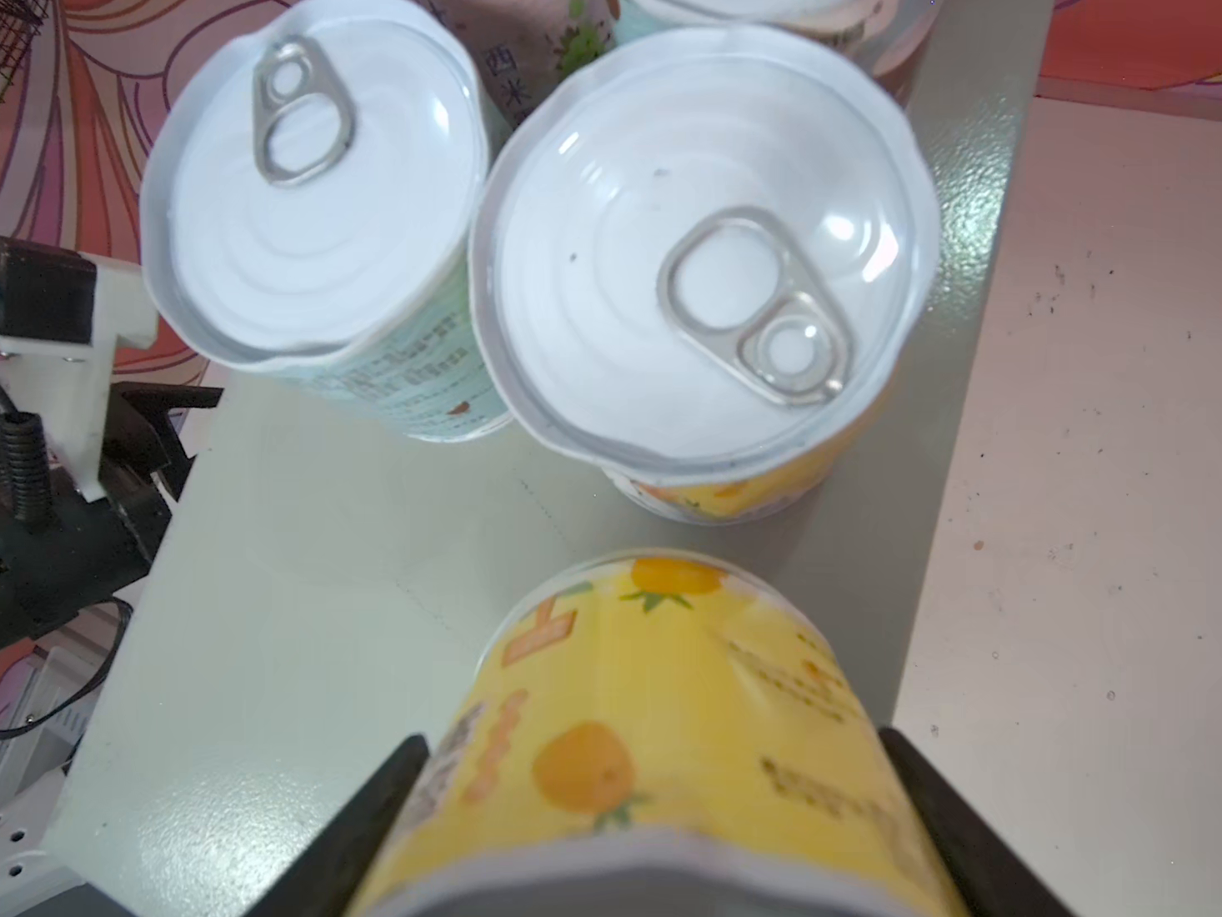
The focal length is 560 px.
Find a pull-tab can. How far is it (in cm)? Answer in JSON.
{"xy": [703, 255], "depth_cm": 8.9}
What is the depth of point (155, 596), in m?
0.17
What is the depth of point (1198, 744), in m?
0.39
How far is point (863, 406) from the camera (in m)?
0.08
